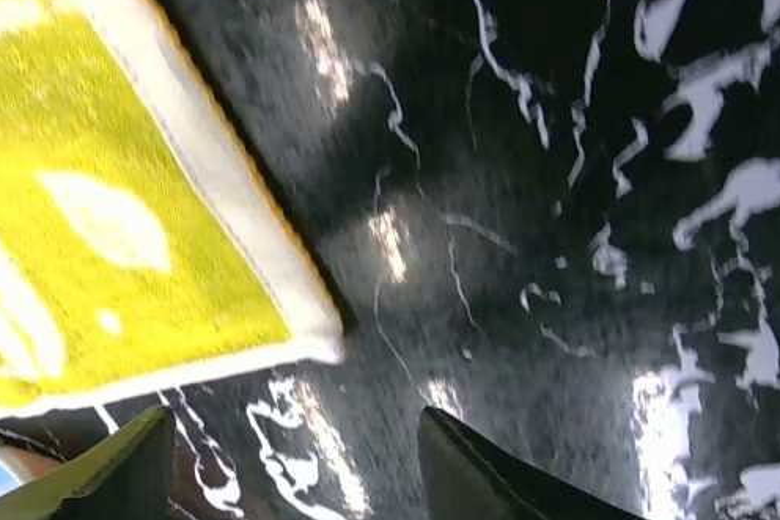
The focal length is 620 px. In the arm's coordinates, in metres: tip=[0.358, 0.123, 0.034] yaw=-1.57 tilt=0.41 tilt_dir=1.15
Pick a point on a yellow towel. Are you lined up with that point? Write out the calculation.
Yellow towel: pixel (38, 222)
Spot straight below the gripper: (329, 356)
Error right in the picture ~ -0.088 m
Error up in the picture ~ 0.024 m
Picture right, in the arm's axes = (cos(yaw), sin(yaw)) = (cos(-1.57), sin(-1.57)) = (0.001, -1.000)
Picture up, in the arm's axes = (-sin(yaw), cos(yaw)) = (1.000, 0.001)
Move = error right * picture right + error up * picture up = -0.088 * (0.001, -1.000) + 0.024 * (1.000, 0.001) = (0.024, 0.088) m
New position = tip + move = (0.358, 0.123) + (0.024, 0.088) = (0.382, 0.211) m
Length of the move = sqrt(0.024**2 + 0.088**2) = 0.091 m
Lined up (within 0.02 m)? 0.091 >= 0.02, so no
